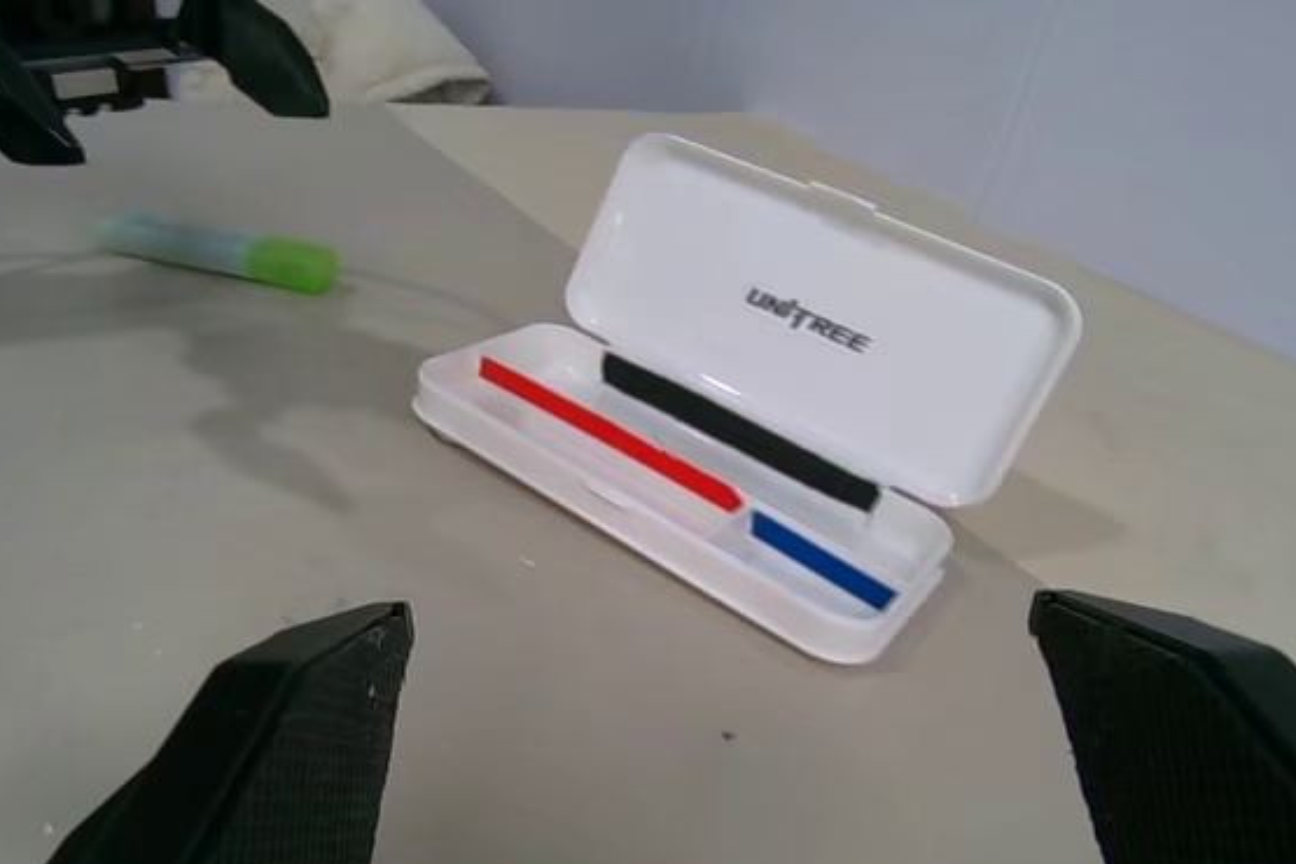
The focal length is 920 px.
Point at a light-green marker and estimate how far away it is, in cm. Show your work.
Position in the image: (223, 248)
Endpoints: (106, 226), (339, 275)
Size in the image = √((339 − 106)² + (275 − 226)²) = 238 px
Actual size ≈ 11.1 cm
Depth = focal length × actual size ÷ size in the image = 920 × 11.1 ÷ 238 = 42.9 cm
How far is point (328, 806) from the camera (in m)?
0.077
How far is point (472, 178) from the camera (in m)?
0.602
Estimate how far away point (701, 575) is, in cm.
29.0
